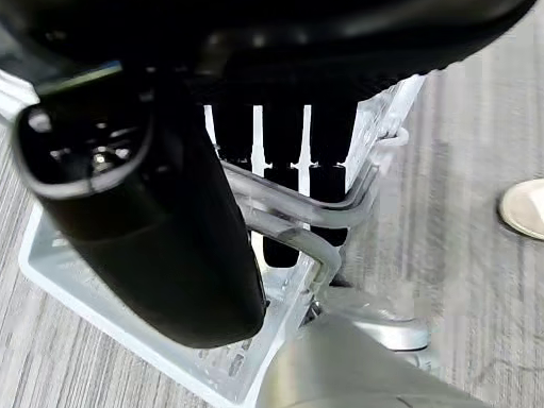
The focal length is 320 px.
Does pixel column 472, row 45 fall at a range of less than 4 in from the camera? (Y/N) Y
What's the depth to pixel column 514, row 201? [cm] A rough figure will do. roughly 60 cm
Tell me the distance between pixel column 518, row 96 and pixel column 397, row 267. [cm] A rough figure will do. roughly 41 cm
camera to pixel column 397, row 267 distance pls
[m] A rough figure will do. roughly 0.61 m
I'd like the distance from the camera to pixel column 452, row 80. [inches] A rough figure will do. roughly 27 in
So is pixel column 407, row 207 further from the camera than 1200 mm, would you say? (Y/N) N
